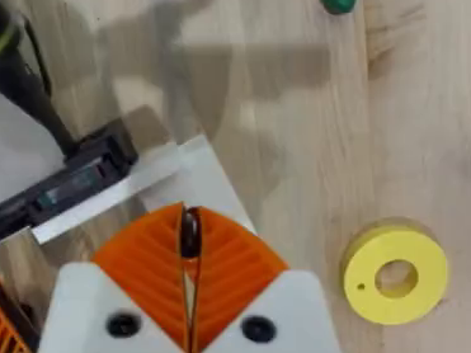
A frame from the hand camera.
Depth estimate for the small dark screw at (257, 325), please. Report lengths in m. 0.117 m.
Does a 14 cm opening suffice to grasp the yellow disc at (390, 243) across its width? Yes.
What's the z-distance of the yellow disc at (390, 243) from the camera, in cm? 38.8 cm.
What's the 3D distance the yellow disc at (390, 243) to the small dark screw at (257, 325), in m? 0.314 m.
